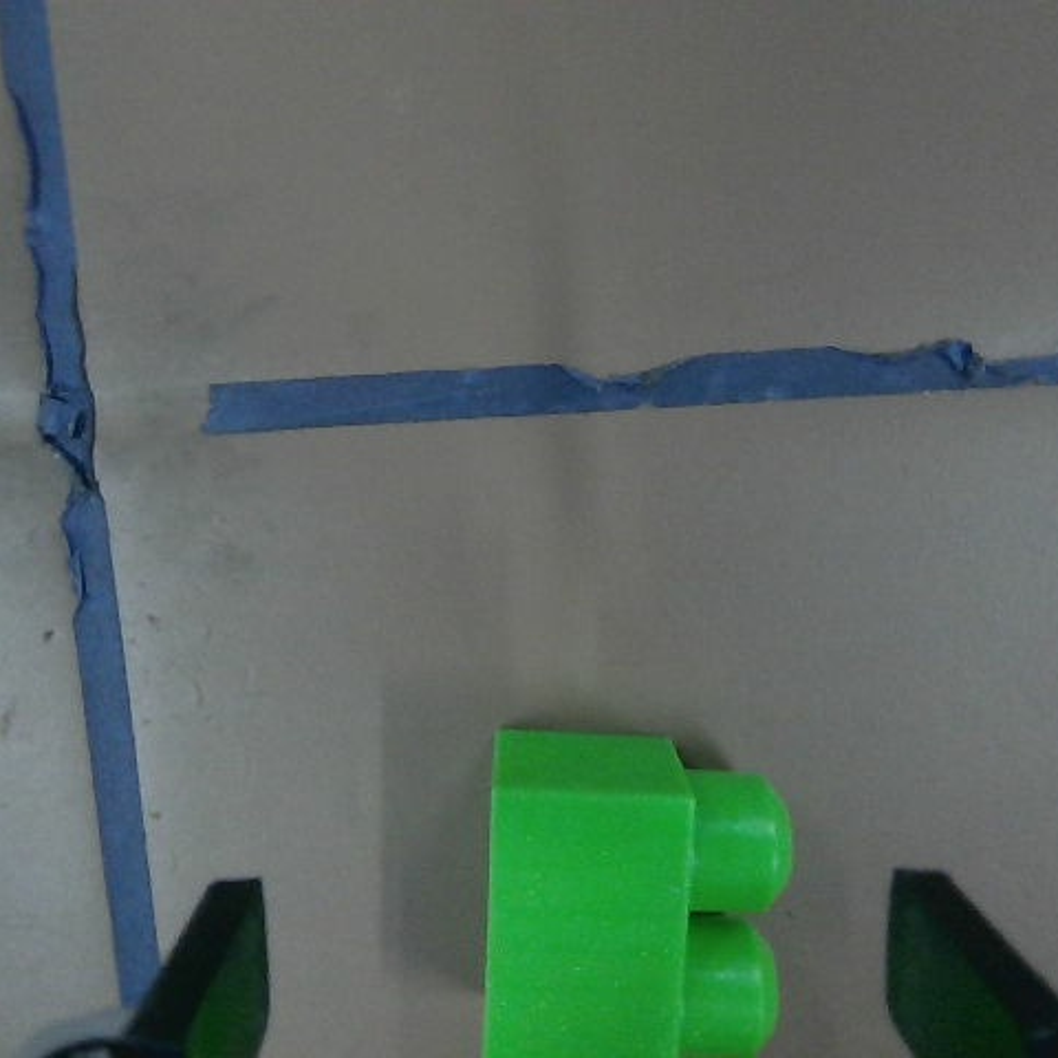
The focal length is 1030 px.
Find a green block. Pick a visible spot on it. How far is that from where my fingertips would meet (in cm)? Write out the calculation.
Where the fingertips would meet: pixel (571, 898), depth ≈ 16.0 cm
Green block: pixel (631, 854), depth ≈ 18.8 cm
Forward = object depth − fingertip depth = 18.8 − 16.0 = 2.8 cm
Right of the fingertips ≈ 1.3 cm
Down from the fingertips ≈ 0.2 cm
Total distance = √(forward² + right² + down²) = √(2.8² + 1.3² + 0.2²) = 3.1 cm
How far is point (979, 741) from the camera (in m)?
0.215
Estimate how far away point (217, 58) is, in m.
0.199
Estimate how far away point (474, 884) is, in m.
0.225
